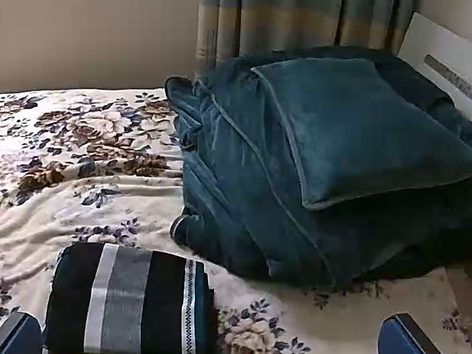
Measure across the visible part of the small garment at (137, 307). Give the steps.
True size ~ 31.6 cm
Edges: (48, 302), (215, 312)
Apparent size = sqrt((215 - 48)**2 + (312 - 302)**2) = 167 px
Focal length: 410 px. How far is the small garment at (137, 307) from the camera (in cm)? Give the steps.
Depth = focal length * true size / apparent size = 410 * 31.6 / 167 = 77.6 cm
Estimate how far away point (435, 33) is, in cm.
128.8
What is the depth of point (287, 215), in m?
0.829
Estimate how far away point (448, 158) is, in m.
0.746
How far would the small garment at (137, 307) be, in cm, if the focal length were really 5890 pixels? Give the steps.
Depth = focal length * true size / apparent size = 5890 * 31.6 / 167 = 1114.5 cm
